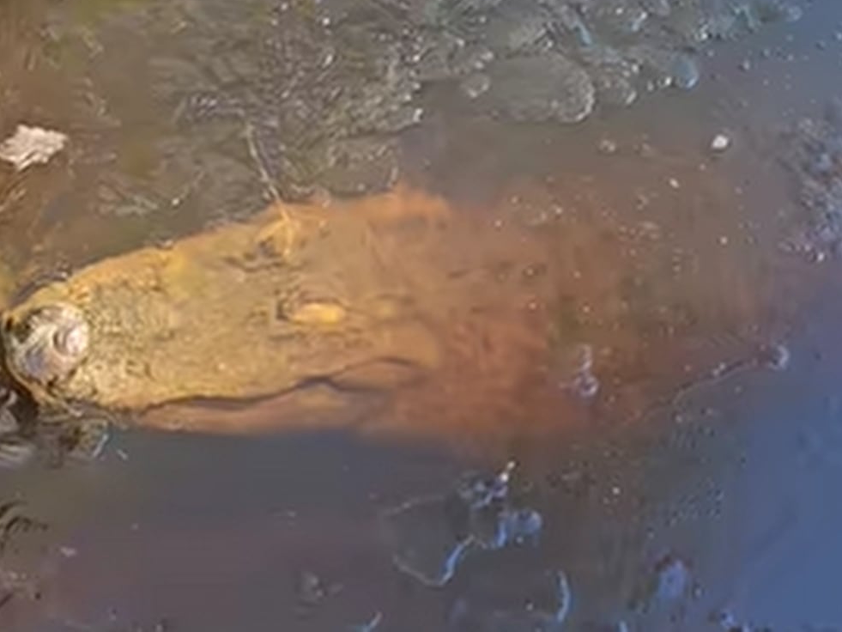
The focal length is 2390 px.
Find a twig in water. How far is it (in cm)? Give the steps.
Location: (270, 189)
Edge pixels: (245, 122), (292, 246)
Apparent size = √((292 - 245)² + (246 - 122)²) = 133 px
Physical size ≈ 10.0 cm
Depth = focal length · physical size / apparent size = 2390 · 10.0 / 133 = 179.7 cm
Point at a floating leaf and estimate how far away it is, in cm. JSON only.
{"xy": [30, 146], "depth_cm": 184.3}
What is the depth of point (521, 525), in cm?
163.8
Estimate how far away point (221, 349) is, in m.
1.73
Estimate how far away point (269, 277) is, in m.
1.76
